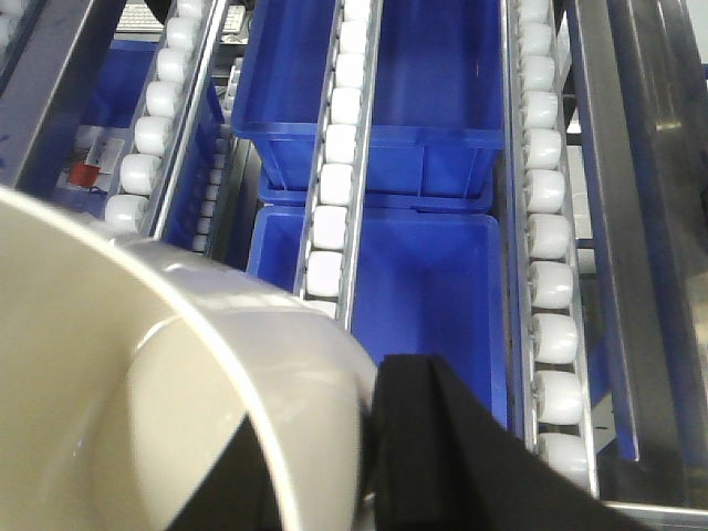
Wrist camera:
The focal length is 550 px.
[request] For this image, is the spot at column 544, row 416 less than 0.5 m away from the camera? Yes or no?
[reply] Yes
[request] For this image, is the white bin at column 144, row 387 less than 0.07 m away from the camera? Yes or no?
[reply] No
[request] For this image, is the spot at column 229, row 475 less than 0.12 m away from the camera? Yes or no?
[reply] Yes
[request] For this image, is the spot at column 163, row 235 less than 0.2 m away from the camera? Yes or no?
[reply] No
